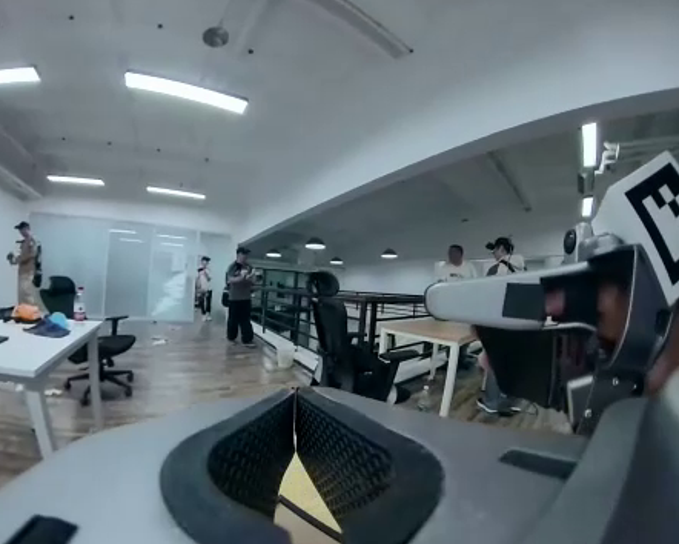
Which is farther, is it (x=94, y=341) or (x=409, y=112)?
(x=409, y=112)

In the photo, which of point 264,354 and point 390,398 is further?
point 264,354

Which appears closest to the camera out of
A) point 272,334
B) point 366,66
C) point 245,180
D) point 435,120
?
point 435,120

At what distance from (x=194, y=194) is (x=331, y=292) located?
4.45m

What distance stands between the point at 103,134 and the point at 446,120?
5.50 metres

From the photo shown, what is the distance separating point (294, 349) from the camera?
122.87 inches

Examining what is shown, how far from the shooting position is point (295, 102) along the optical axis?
9.554ft

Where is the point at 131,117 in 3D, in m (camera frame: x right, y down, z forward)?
(-3.332, -2.666, 2.486)

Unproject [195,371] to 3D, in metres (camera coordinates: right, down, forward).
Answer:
(-1.660, 1.194, 2.275)

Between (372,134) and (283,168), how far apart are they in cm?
222.6

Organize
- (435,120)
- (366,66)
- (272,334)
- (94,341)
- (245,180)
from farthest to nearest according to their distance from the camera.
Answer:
(245,180)
(272,334)
(366,66)
(435,120)
(94,341)

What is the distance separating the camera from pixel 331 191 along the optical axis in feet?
9.27

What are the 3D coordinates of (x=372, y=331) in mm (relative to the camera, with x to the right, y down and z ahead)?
(356, 621, 2432)

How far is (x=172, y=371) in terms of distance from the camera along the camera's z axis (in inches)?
83.34

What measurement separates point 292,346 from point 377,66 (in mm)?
3786

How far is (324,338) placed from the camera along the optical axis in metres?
1.52

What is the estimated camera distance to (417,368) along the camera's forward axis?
2.93m

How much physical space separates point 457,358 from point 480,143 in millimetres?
1649

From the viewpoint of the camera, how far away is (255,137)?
370.5cm

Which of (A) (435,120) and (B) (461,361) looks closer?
(A) (435,120)

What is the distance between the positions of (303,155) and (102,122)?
12.210 ft

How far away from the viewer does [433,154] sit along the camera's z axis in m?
1.78

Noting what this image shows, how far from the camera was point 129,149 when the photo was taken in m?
3.33
